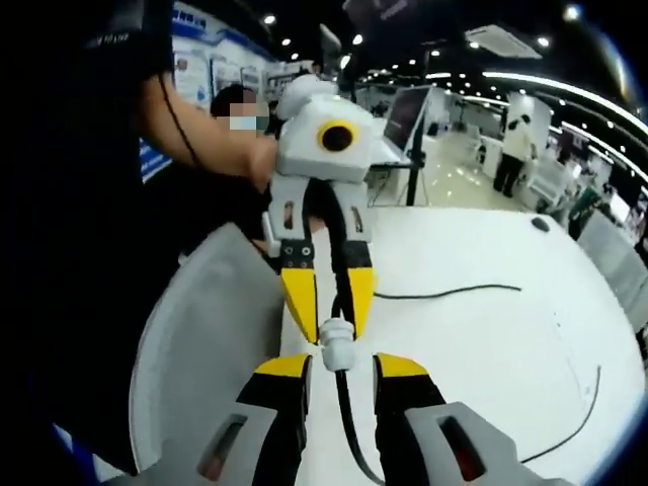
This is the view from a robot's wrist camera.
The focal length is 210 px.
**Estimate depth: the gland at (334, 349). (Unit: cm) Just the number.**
10.9

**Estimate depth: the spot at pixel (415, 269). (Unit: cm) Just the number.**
43.4

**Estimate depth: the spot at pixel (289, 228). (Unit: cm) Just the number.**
16.1

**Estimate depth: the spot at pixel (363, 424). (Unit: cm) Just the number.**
21.6

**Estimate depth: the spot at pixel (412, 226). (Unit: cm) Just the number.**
55.7

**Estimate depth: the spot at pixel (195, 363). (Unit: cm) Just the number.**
20.7

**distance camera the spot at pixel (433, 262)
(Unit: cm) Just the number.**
44.8

